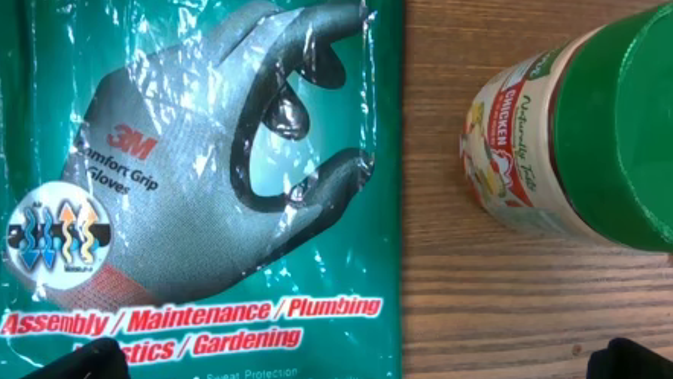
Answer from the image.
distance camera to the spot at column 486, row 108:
16.7 cm
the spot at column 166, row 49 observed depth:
15.7 cm
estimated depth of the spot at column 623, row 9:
20.5 cm
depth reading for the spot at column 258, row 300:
16.2 cm
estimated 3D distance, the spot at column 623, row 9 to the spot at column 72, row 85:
21.5 cm
